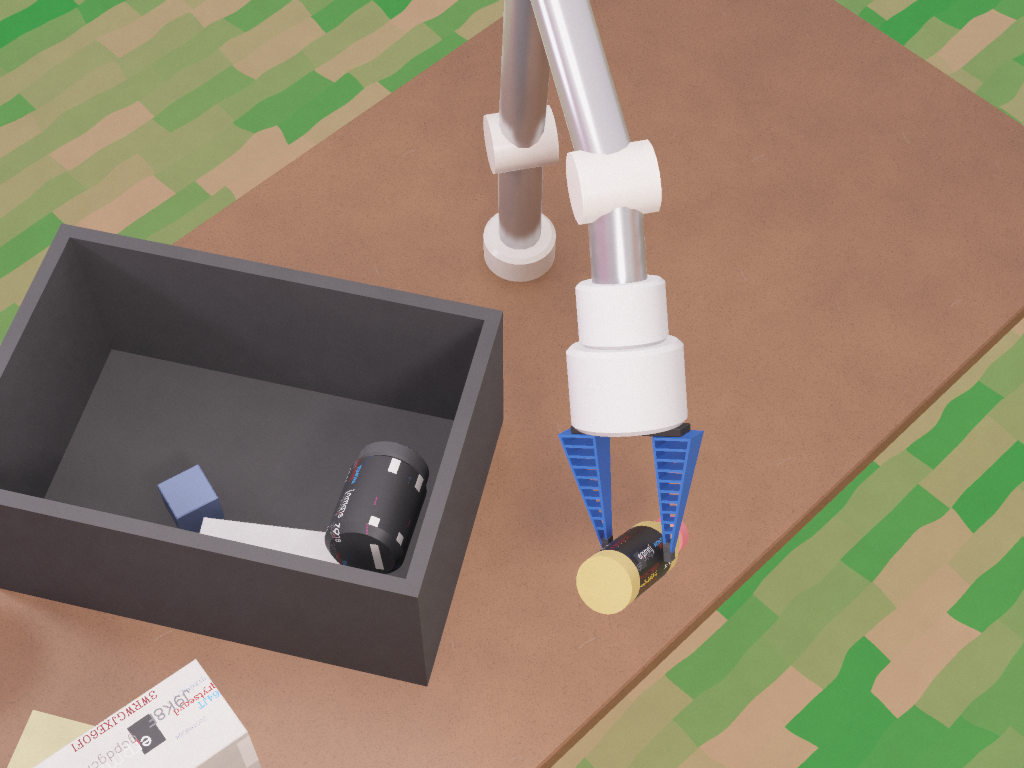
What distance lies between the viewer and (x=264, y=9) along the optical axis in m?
2.80

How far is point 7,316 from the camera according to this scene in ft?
8.01

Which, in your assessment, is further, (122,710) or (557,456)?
(557,456)

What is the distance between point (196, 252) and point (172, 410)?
180 mm

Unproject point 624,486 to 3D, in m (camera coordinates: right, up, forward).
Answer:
(0.098, -0.090, 1.386)

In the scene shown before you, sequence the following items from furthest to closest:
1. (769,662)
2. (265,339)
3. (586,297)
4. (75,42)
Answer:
(75,42) > (769,662) > (265,339) > (586,297)

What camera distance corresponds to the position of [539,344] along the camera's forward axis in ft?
4.81

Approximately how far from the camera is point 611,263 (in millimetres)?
1114

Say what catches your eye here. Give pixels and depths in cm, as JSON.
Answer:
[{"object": "bottle", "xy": [626, 567], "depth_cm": 111.1}, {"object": "block", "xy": [190, 499], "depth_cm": 133.1}]

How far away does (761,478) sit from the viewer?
139.1 cm

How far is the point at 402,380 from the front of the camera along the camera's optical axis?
1.38 metres

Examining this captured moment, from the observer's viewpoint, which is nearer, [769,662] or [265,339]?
[265,339]

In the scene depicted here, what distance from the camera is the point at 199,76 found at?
2.71m

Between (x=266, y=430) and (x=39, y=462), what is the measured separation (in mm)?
196

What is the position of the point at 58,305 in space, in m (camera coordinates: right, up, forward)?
(-0.378, 0.066, 1.323)

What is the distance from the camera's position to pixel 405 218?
5.071ft

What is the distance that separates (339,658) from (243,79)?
164.3 cm

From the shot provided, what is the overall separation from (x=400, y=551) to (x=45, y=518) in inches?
10.58
